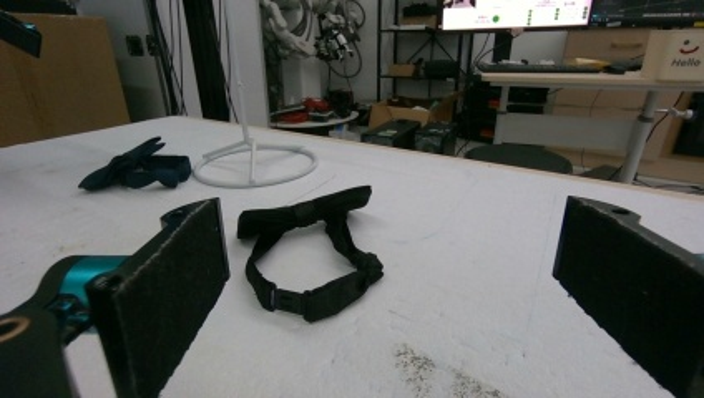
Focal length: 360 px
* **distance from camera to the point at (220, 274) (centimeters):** 9.4
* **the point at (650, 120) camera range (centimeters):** 145.7
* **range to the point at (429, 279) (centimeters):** 21.7
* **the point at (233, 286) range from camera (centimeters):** 21.4
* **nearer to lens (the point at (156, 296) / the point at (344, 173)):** point at (156, 296)
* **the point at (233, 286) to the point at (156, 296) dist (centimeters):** 15.5
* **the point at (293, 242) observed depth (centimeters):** 25.8
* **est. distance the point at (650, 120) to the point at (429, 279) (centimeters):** 174.1
